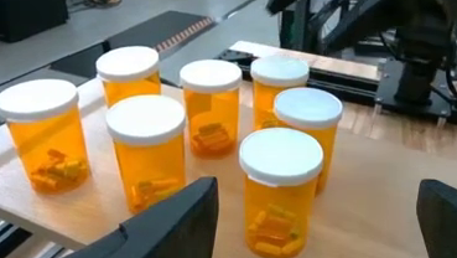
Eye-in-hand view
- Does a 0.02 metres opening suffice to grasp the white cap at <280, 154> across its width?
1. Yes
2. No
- 2
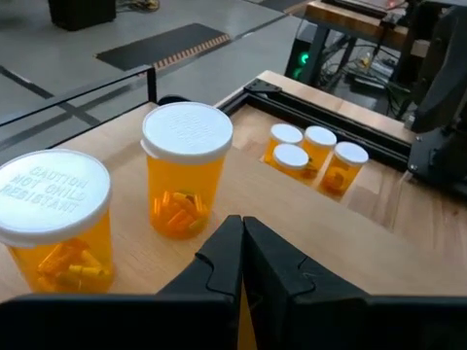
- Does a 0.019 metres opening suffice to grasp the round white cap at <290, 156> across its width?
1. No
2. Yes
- 1
